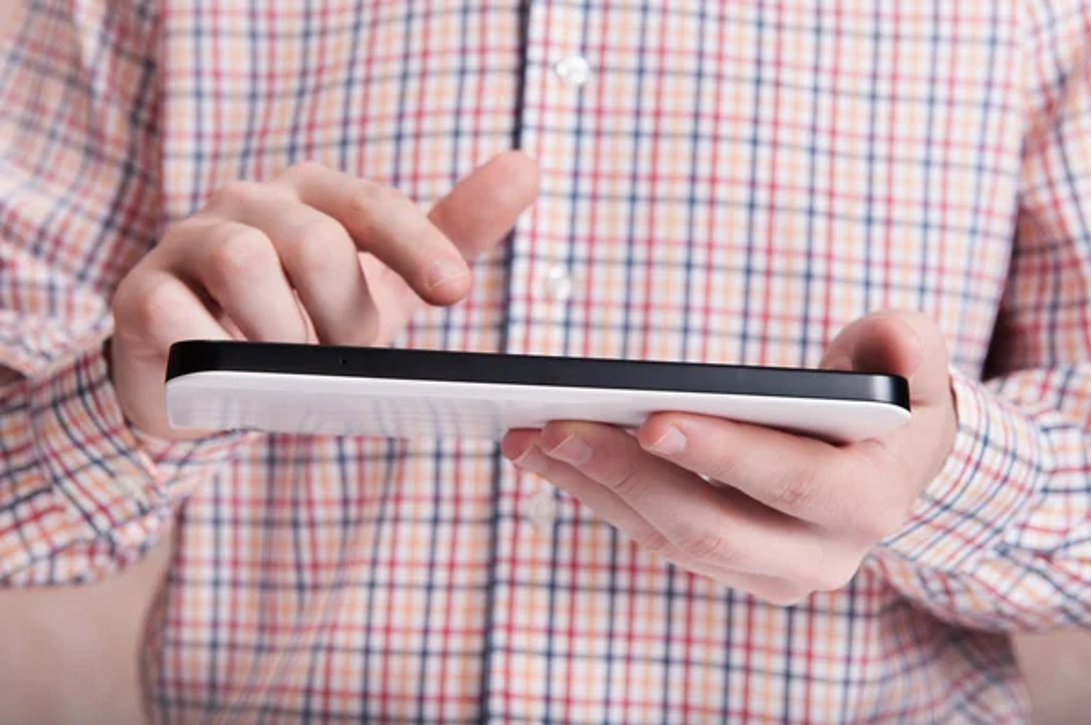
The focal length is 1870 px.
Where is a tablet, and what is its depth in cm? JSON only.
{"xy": [504, 395], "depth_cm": 49.8}
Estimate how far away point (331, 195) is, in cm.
60.7
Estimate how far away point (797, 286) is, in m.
0.747
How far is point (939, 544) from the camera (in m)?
0.681
